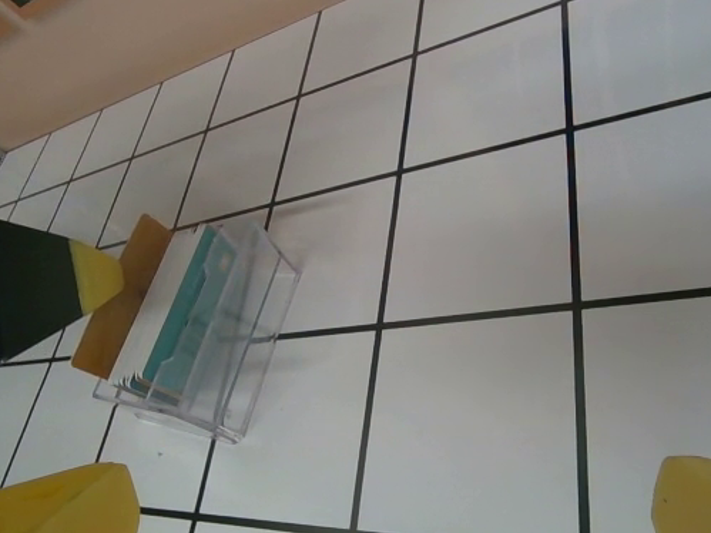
Find the real distance, not the image one, between the surface at 137,485 and the surface at 86,144. (Unit: millimeters)
Answer: 418 mm
In this picture, how far from the camera is the surface at 509,255? (Unit: millimeters)
Answer: 271 mm
Straight-line distance, the surface at 506,488 to the surface at 509,255? (Unit: millimeters)
Answer: 108 mm
How far does the camera sit from the surface at 506,488? (Unit: millimeters)
Answer: 220 mm
How far into the scene is the surface at 10,231, counting from the camera? (Unit: millimeters)
Answer: 234 mm
